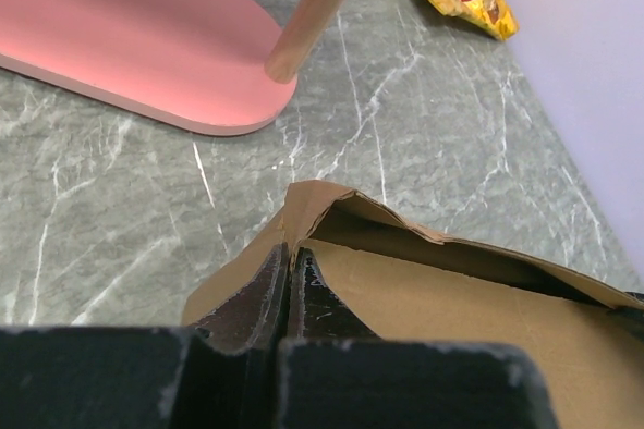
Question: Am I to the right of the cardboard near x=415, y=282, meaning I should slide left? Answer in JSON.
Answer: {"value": false}

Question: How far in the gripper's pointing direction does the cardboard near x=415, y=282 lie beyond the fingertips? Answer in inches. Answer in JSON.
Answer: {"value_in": 0.2}

